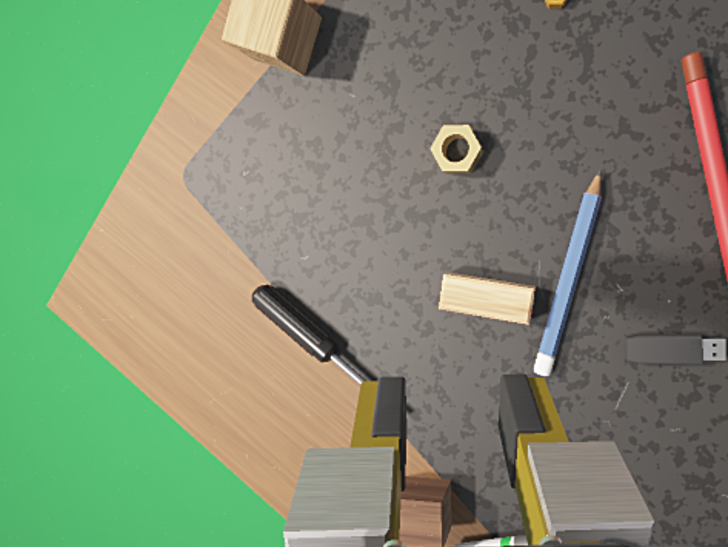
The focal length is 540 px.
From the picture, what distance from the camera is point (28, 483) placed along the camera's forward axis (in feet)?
4.505

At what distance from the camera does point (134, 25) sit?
1.193 m

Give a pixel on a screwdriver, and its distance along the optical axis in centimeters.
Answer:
[299, 327], 34.4 centimeters

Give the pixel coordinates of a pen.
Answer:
[717, 181]

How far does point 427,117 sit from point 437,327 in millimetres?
128

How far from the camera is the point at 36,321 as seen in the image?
4.370 ft

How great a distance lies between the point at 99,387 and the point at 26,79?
69.3 cm

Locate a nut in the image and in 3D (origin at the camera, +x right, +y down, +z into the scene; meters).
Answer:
(447,139), at (0.049, -0.078, 0.311)

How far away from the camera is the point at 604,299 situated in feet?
0.966

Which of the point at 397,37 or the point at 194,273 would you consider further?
the point at 194,273

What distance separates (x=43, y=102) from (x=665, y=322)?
1.375 m

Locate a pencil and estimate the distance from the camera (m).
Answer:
(568, 278), 0.292 m

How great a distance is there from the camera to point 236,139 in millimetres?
369

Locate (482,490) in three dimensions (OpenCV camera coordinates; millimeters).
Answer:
(75, 136, 326)

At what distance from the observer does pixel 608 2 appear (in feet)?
0.936

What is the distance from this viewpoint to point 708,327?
276 millimetres

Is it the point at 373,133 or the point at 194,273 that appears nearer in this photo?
the point at 373,133

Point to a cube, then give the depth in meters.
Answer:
(425,512), 0.307 meters

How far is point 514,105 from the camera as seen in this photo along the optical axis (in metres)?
0.306

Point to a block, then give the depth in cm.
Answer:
(487, 298), 29.8 cm

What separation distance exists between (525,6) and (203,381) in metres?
0.317

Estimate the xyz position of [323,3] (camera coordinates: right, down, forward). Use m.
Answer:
(-0.023, -0.166, 0.343)
